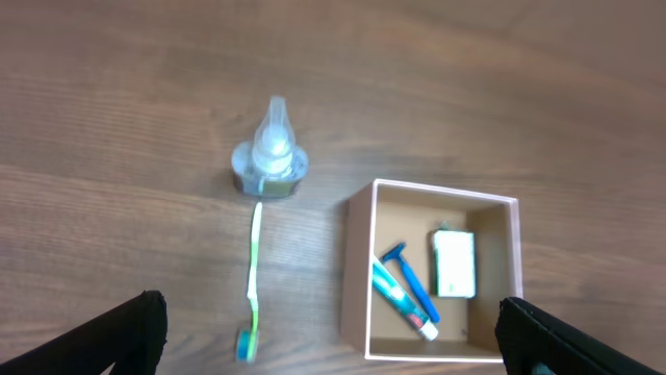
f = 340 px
> Distance of the surface at [328, 213] from the lens? [mm] Tell me briefly.
It's roughly 462 millimeters from the lens.
> Distance of the surface at [324, 350] from the lens? [mm] Tell me briefly.
It's roughly 420 millimeters from the lens.
> Distance of the surface at [528, 329] from the lens? [mm] Tell me briefly.
It's roughly 80 millimeters from the lens.
> Distance of the surface at [413, 86] from the lens? [mm] Tell me briefly.
It's roughly 543 millimeters from the lens.
> Distance of the surface at [326, 293] from the lens? [mm] Tell me briefly.
It's roughly 437 millimeters from the lens.
